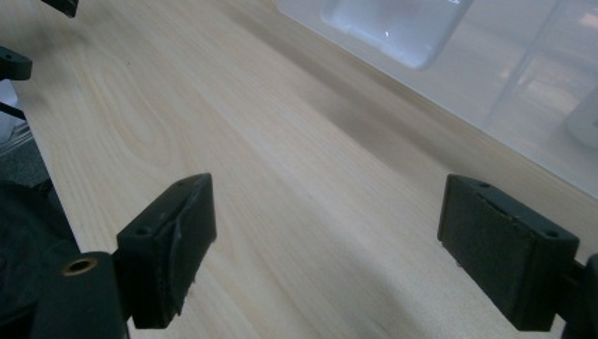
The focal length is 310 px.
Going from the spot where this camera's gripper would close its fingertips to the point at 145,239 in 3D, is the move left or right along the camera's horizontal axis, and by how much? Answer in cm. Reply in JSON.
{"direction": "left", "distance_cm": 4.1}

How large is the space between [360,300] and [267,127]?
115 mm

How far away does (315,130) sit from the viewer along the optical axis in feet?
0.63

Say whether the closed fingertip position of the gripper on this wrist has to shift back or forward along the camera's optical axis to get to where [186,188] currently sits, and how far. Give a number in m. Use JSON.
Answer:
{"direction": "back", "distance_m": 0.026}

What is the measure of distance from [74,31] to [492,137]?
363 mm

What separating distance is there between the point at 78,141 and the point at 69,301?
19.7cm

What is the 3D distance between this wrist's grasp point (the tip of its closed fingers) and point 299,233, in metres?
0.05

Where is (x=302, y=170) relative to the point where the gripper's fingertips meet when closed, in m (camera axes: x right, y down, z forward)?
(-0.006, -0.006, 0.065)

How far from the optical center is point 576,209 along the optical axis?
150mm

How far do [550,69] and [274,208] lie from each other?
0.20 metres

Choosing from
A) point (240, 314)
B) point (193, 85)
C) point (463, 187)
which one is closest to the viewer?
point (463, 187)

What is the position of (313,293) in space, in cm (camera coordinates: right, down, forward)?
(0.7, 5.7, 14.1)

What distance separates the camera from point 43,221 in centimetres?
25.3

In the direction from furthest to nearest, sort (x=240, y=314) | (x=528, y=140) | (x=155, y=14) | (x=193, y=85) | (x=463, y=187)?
(x=155, y=14)
(x=193, y=85)
(x=528, y=140)
(x=240, y=314)
(x=463, y=187)

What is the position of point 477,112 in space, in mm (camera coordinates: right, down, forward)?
(111, -35, 189)

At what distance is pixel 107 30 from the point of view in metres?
0.28

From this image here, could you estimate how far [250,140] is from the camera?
0.632 ft

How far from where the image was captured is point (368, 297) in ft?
0.45

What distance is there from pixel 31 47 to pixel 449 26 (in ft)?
1.14

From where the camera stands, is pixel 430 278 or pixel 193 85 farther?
pixel 193 85

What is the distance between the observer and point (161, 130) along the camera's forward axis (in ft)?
0.68

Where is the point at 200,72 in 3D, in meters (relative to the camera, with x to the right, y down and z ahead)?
(-0.075, -0.074, 0.236)

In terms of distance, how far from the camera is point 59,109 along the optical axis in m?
0.23

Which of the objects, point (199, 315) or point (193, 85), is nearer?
point (199, 315)

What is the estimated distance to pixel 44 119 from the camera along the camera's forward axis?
0.743 ft

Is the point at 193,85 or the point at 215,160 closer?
the point at 215,160

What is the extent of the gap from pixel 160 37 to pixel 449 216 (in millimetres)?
276
